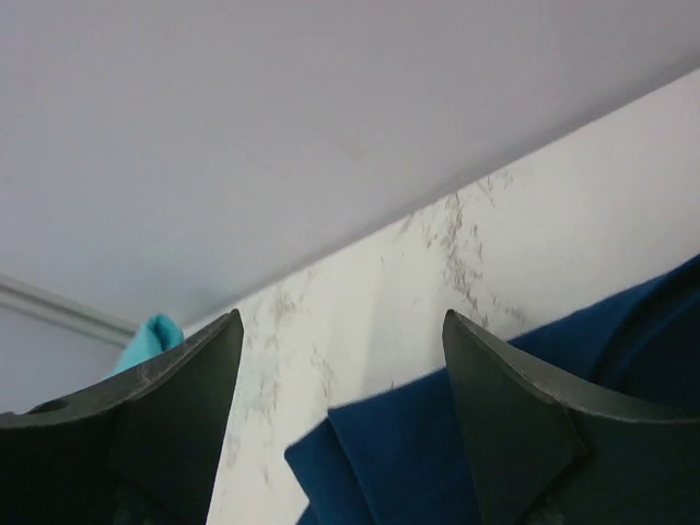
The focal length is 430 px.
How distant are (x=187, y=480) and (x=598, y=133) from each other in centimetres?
18.3

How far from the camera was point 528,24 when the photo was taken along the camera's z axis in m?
0.15

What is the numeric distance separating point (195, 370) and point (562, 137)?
174mm

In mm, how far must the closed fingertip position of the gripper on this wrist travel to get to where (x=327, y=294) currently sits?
129

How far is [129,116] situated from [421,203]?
17.0 centimetres

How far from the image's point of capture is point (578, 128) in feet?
0.59

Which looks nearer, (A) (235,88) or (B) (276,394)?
(A) (235,88)

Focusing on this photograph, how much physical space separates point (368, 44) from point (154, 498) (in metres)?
0.17

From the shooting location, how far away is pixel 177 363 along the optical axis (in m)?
0.10

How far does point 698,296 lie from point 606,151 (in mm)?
74

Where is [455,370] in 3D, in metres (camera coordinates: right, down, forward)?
(0.034, 0.034, 0.135)

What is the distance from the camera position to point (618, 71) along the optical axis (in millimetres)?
158

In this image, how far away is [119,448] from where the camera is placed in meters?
0.07

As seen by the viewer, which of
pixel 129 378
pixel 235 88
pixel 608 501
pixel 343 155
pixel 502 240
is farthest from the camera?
pixel 343 155

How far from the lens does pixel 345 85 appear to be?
189 mm

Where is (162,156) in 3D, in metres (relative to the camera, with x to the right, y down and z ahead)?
(-0.113, -0.065, 0.259)

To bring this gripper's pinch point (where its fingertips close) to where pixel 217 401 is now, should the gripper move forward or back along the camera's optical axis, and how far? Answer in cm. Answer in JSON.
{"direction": "back", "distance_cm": 3.0}

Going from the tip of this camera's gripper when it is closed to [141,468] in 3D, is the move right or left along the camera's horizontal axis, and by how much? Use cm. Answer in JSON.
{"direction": "left", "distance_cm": 3.5}

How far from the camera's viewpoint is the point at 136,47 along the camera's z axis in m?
0.19

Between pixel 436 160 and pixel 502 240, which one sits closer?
pixel 502 240

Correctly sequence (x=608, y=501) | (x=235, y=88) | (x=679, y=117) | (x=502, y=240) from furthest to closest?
(x=235, y=88) > (x=502, y=240) > (x=679, y=117) > (x=608, y=501)

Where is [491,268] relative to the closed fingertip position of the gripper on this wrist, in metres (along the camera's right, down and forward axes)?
(0.062, -0.019, 0.029)

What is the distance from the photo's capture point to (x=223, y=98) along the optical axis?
8.26 inches

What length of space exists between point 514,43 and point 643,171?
0.07m

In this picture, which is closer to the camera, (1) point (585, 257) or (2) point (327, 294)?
(1) point (585, 257)

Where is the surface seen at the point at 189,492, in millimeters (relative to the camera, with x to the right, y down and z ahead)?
(-37, 54, 99)

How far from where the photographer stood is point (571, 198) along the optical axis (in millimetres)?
163
